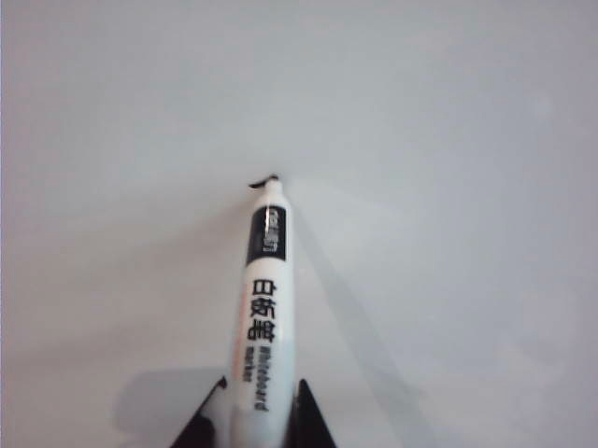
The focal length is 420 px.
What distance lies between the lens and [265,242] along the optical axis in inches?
5.68

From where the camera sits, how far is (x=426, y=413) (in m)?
0.169

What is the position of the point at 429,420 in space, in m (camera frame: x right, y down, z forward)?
(0.050, 0.078, 0.169)

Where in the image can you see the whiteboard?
[448,140]

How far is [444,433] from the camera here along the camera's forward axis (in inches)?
6.63

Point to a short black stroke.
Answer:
(267, 182)

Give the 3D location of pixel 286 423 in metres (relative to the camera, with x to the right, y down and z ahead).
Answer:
(-0.003, 0.039, 0.083)

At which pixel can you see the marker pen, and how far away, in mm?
(264, 308), 119 mm

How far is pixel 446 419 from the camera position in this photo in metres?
0.168

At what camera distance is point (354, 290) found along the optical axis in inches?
6.73

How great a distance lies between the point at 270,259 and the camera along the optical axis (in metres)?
0.137

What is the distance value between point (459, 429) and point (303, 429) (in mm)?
113

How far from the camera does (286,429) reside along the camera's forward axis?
81 mm

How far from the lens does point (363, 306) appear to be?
0.559ft
